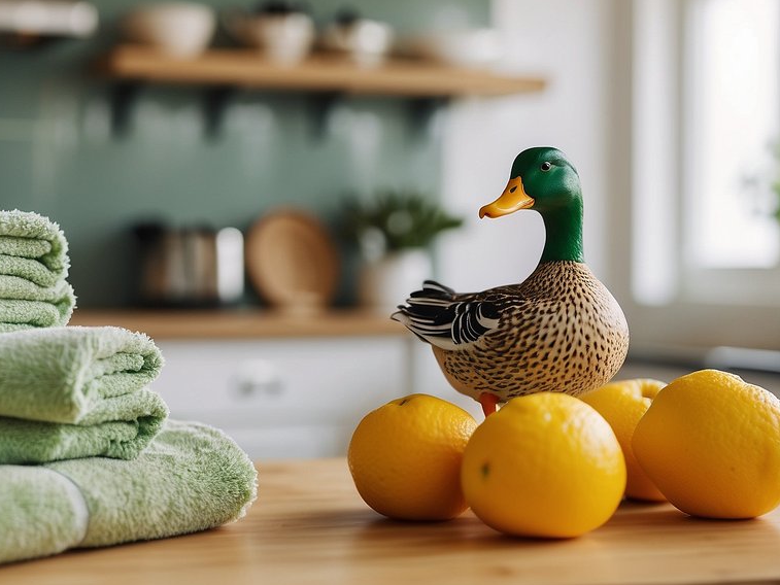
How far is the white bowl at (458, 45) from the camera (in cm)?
352.7
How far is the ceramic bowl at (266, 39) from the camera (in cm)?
339.6
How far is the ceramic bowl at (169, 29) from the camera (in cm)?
328.7
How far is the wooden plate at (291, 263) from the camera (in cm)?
363.3
